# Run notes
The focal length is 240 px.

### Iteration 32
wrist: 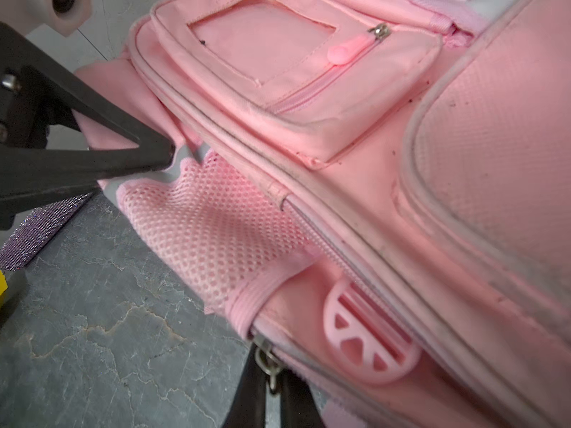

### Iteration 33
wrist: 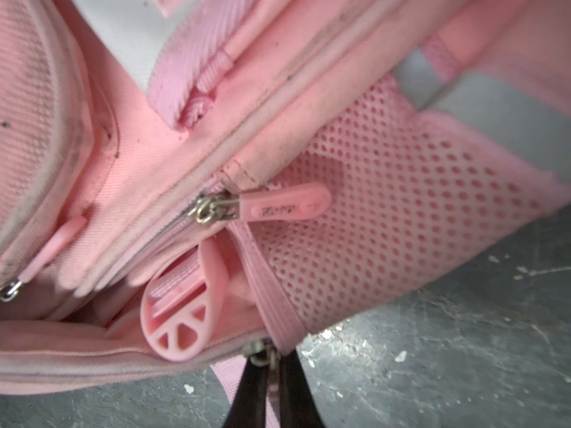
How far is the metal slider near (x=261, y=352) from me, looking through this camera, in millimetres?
Estimated at 81 mm.
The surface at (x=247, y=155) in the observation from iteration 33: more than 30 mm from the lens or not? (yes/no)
Yes
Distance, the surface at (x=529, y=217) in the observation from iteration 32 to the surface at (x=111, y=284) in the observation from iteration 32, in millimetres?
It comes to 338 mm.
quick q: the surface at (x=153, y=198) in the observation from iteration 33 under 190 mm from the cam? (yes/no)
Yes
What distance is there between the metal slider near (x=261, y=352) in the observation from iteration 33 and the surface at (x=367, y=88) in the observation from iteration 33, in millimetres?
Approximately 82 mm.
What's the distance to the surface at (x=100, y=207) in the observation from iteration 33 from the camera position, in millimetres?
Roughly 86 mm from the viewpoint.
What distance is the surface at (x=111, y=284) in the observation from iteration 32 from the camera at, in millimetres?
Roughly 262 mm from the viewpoint.
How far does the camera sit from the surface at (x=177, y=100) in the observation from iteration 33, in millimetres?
Around 66 mm.
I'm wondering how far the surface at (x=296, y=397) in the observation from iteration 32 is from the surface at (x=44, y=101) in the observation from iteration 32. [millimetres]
Somewhere around 157 mm.
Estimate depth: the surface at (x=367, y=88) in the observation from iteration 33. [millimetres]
I'd estimate 64 mm.
